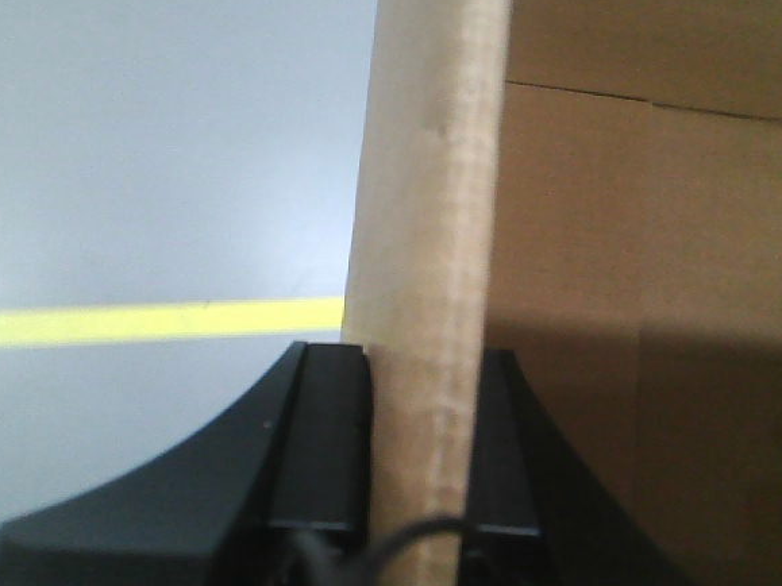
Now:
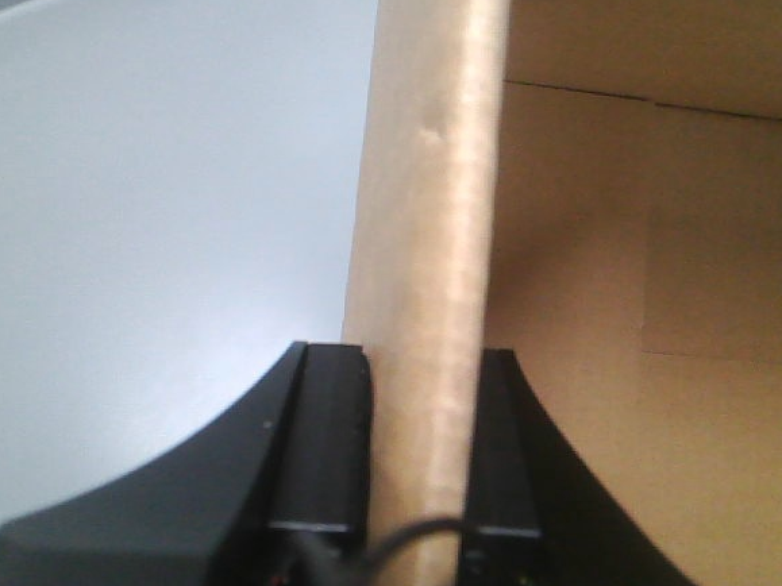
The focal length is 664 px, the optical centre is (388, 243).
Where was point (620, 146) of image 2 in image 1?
[619, 147]
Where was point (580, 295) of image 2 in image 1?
[579, 294]
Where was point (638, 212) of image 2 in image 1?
[637, 213]
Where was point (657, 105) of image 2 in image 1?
[655, 107]
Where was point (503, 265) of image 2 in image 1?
[503, 265]
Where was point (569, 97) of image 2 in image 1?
[568, 99]
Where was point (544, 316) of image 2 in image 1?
[544, 316]
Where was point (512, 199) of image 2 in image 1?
[512, 199]
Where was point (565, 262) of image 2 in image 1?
[564, 262]
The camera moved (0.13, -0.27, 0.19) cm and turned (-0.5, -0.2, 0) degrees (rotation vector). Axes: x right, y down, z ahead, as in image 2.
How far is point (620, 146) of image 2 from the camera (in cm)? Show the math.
Same point in image 1: (619, 147)
Lens distortion: small
Corrected for the turn = (619, 147) rotated by (0.5, 0.2, 0) degrees = (622, 141)
Shift in y = 141 - 146 = -5 px, too small to triangulate
Depth ≈ 34.0 cm
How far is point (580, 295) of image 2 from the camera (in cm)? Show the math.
Same point in image 1: (579, 294)
Lens distortion: small
Corrected for the turn = (579, 294) rotated by (0.5, 0.2, 0) degrees = (581, 288)
Shift in y = 288 - 295 = -7 px, too small to triangulate
Depth ≈ 33.5 cm
